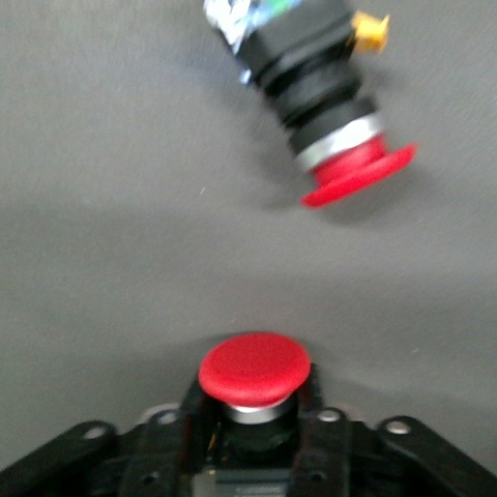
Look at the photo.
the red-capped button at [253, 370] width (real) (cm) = 4
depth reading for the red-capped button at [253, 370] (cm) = 13
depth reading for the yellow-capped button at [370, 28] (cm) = 11
